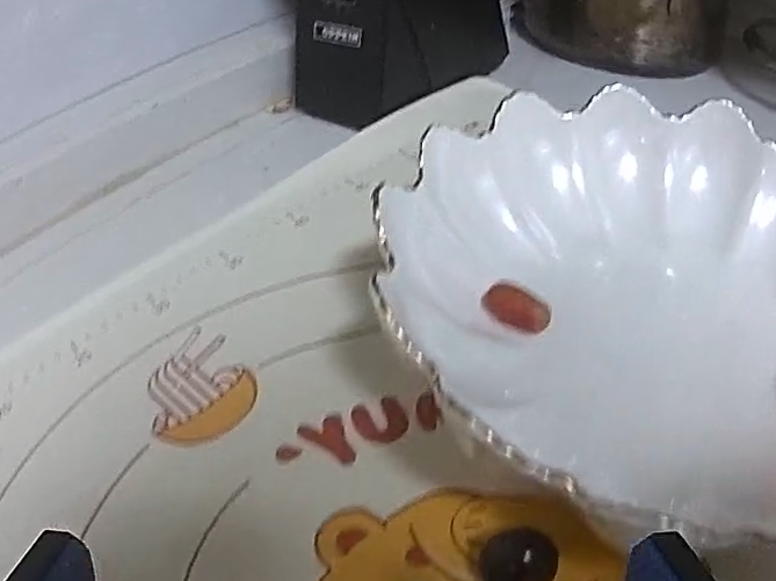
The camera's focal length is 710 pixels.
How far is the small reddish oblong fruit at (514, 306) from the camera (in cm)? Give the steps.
Physical size ≈ 3.2 cm
Endpoints: (487, 288), (546, 328)
Size in pixels = sqrt((546 - 487)^2 + (328 - 288)^2) = 71 px
Distance from the camera = focal length * physical size / size in pixels = 710 * 3.2 / 71 = 32.0 cm
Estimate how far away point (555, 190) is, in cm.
36.4
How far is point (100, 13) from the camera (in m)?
0.405
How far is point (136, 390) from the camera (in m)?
0.324
